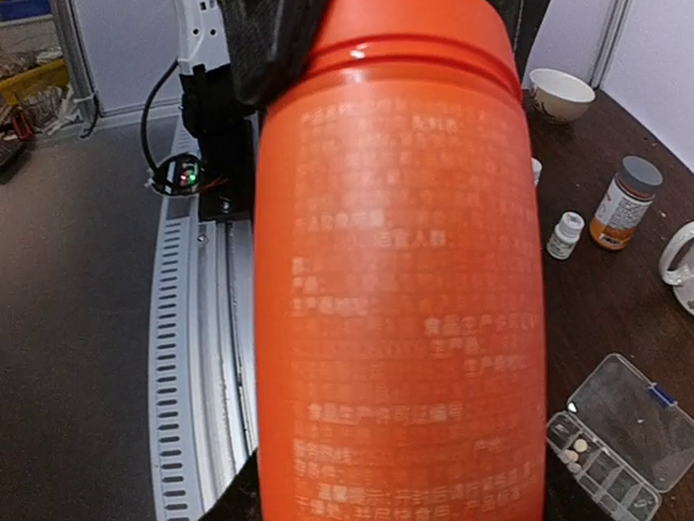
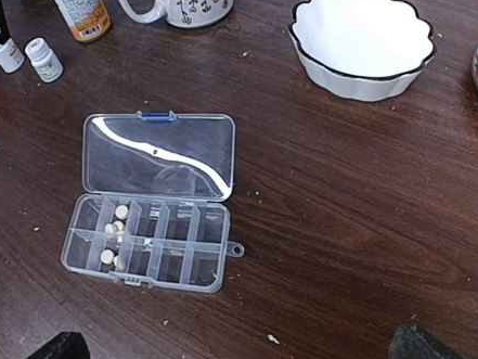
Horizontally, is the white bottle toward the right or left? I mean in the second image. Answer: left
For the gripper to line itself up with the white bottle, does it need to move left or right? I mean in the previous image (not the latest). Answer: right
